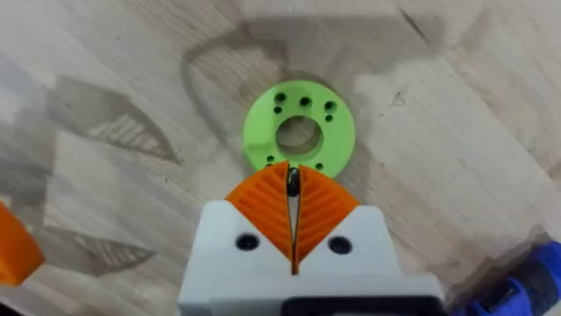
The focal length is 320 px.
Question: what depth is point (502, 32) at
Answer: 240 millimetres

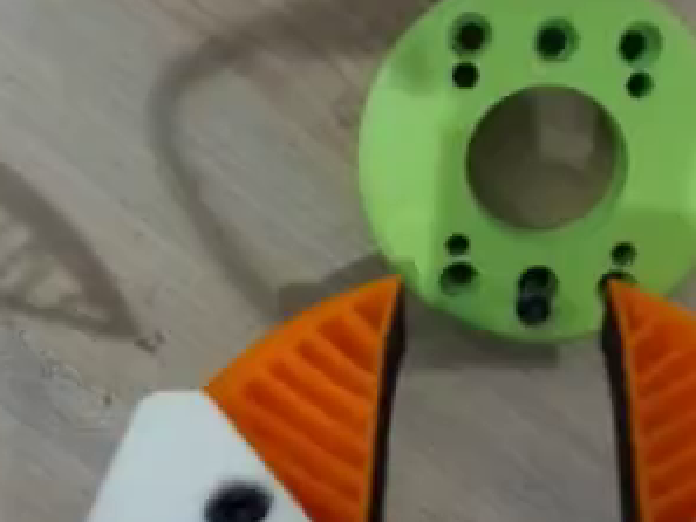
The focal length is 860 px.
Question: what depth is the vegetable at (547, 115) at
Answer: 207 millimetres

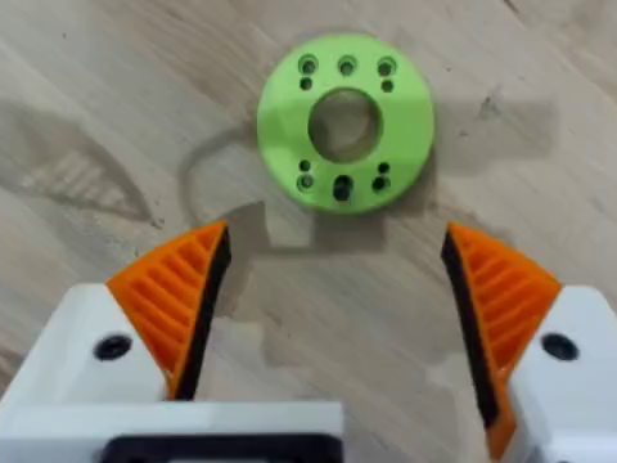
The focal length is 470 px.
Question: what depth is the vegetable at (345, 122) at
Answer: 245 millimetres

